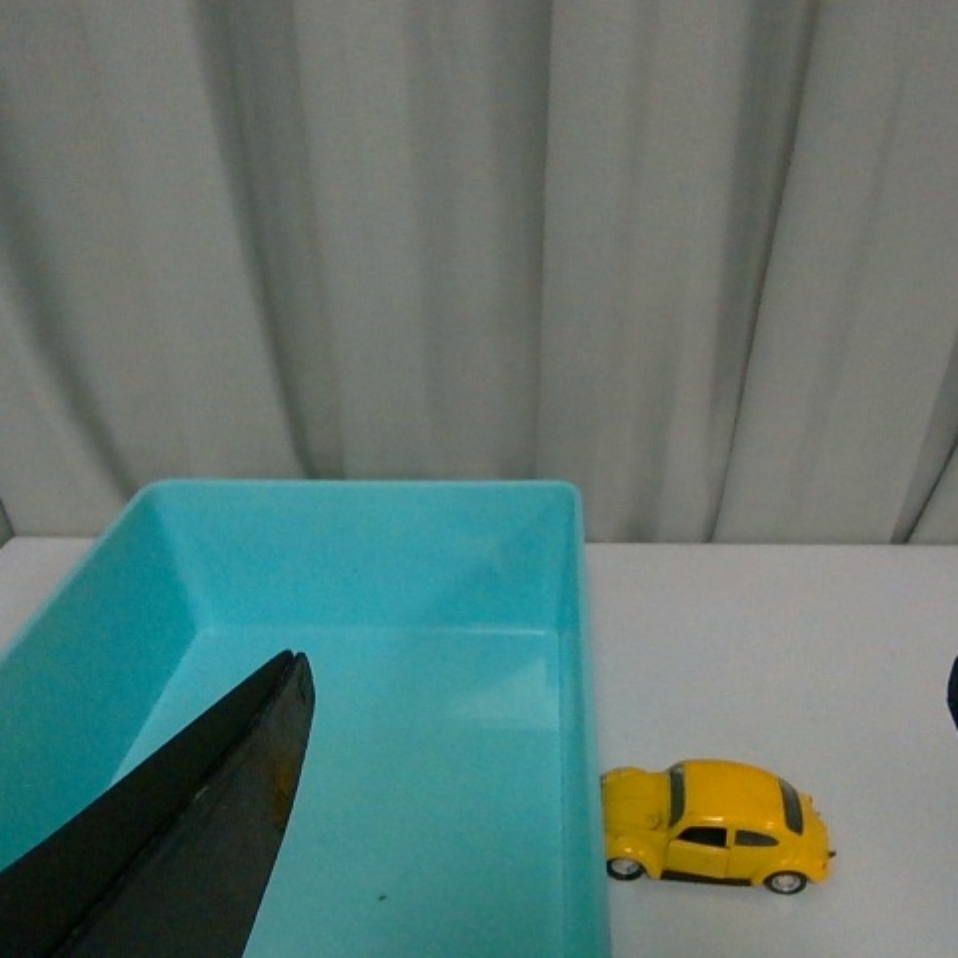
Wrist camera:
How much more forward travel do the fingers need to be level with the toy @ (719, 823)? 14.3 cm.
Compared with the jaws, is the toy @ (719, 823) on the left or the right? Right.
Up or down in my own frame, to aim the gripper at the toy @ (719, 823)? Down.
